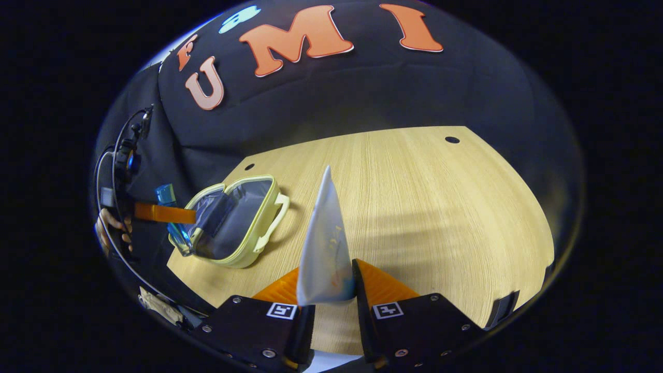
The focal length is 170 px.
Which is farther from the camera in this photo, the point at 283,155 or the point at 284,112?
the point at 283,155

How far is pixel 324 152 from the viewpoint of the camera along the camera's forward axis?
0.58 meters

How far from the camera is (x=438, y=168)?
14.05 inches

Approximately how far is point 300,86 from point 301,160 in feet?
1.02

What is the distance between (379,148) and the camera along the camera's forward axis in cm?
49.9

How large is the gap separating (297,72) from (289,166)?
1.292ft

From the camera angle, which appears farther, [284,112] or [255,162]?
[255,162]

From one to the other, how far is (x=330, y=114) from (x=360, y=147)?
0.620ft

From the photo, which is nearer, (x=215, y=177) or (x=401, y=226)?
(x=401, y=226)

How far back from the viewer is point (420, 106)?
465mm

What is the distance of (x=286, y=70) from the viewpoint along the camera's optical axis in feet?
1.34

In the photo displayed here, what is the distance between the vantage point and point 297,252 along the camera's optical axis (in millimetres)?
299

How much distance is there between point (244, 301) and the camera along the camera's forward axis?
0.06m

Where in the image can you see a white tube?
(325, 243)

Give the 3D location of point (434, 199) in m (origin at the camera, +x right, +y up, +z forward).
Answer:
(0.213, -0.019, 0.298)

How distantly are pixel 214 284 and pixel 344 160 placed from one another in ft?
1.79

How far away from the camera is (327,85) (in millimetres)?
457

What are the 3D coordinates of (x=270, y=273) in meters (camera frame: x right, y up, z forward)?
(-0.121, -0.182, 0.269)
